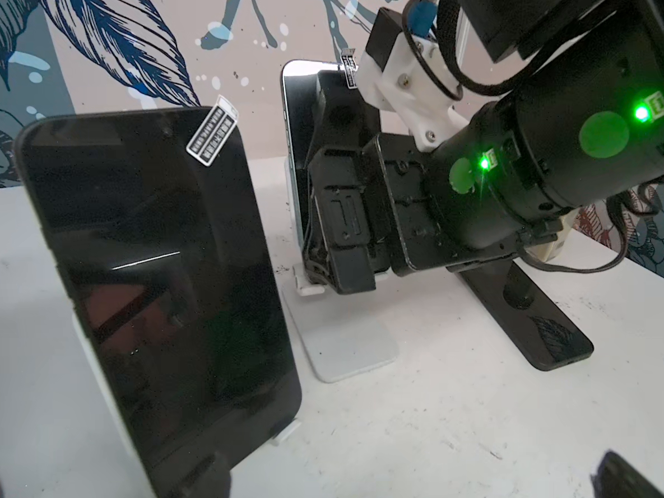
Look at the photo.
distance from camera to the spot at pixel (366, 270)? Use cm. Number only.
18.9
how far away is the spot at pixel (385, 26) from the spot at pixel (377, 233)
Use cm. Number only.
11.7
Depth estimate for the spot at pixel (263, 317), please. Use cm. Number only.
19.0
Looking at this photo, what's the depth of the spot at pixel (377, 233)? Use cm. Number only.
18.5
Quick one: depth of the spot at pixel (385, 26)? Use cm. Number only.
21.7
